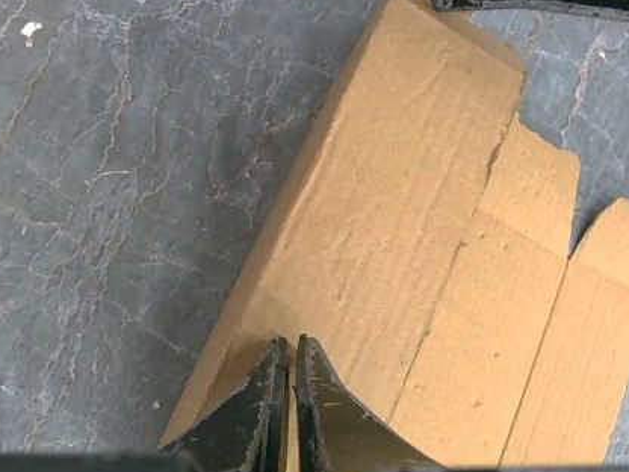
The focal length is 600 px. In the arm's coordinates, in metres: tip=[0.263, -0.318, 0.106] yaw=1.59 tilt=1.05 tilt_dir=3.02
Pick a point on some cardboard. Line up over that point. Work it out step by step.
Cardboard: pixel (413, 245)
Where the gripper would land: (289, 355)
Gap right in the picture ~ 0.036 m
Gap up in the picture ~ 0.030 m
Picture right, in the arm's axes = (cos(yaw), sin(yaw)) = (cos(1.59), sin(1.59)) = (-0.019, 1.000)
Picture up, in the arm's axes = (-sin(yaw), cos(yaw)) = (-1.000, -0.019)
Move = gap right * picture right + gap up * picture up = 0.036 * (-0.019, 1.000) + 0.030 * (-1.000, -0.019) = (-0.031, 0.035) m
Goal = tip + move = (0.263, -0.318) + (-0.031, 0.035) = (0.232, -0.283) m
Length of the move = sqrt((-0.031)**2 + 0.035**2) = 0.047 m
Lined up before the move (within 0.02 m)? 0.047 >= 0.02, so no
